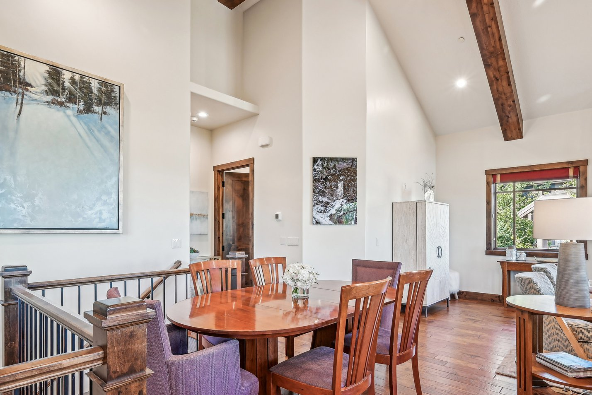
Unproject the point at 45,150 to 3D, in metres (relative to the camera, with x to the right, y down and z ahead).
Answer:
(-1.94, -0.35, 2.79)

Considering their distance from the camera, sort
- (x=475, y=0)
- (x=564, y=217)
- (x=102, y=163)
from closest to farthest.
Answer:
(x=564, y=217)
(x=102, y=163)
(x=475, y=0)

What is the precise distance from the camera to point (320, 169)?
468cm

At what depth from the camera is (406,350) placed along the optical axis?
2374mm

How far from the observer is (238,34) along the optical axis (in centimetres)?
558

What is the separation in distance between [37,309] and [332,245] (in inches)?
136

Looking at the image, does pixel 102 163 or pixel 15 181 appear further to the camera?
pixel 102 163

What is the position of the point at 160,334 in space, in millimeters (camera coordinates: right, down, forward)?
(-611, 623, 1567)

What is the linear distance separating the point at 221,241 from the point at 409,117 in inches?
143

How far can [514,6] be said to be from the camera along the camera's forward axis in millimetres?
4540

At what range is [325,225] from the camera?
15.3ft

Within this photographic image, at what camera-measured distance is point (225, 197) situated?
19.2 ft

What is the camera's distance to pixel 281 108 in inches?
194

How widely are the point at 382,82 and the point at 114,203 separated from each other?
12.6 ft

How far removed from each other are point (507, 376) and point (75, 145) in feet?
13.4

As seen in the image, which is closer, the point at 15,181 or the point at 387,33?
the point at 15,181

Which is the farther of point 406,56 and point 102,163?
point 406,56

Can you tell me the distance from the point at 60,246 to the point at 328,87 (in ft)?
11.7

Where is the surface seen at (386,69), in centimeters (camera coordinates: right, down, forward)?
(130, -182, 531)

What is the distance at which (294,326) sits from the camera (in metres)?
1.82

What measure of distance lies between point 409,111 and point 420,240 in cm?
221

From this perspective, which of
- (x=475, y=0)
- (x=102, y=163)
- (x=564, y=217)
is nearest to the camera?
(x=564, y=217)

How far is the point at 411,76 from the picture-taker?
5912 millimetres
